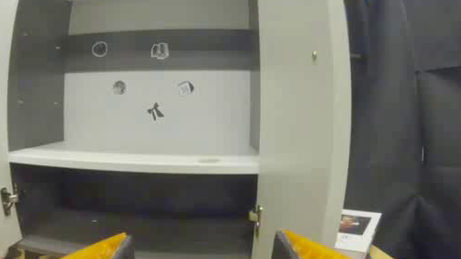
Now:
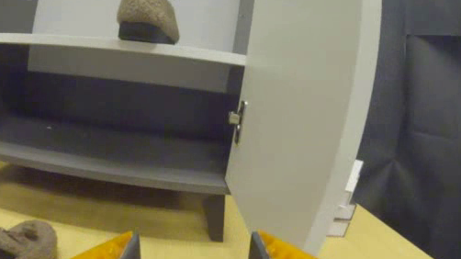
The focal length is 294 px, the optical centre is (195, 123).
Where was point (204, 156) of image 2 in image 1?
[232, 238]
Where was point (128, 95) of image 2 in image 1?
[161, 183]
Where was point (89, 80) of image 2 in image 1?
[124, 172]
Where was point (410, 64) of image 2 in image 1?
[423, 102]
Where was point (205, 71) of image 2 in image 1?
hidden
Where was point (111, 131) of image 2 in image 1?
[151, 219]
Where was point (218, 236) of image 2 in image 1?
out of view
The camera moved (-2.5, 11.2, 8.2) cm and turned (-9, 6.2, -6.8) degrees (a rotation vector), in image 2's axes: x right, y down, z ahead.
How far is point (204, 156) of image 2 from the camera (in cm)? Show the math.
Same point in image 1: (232, 238)
Lens distortion: too large to triangulate
Depth ~ 49.8 cm
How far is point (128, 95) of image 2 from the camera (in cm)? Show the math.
Same point in image 1: (161, 183)
Lens distortion: too large to triangulate
Depth ~ 64.3 cm
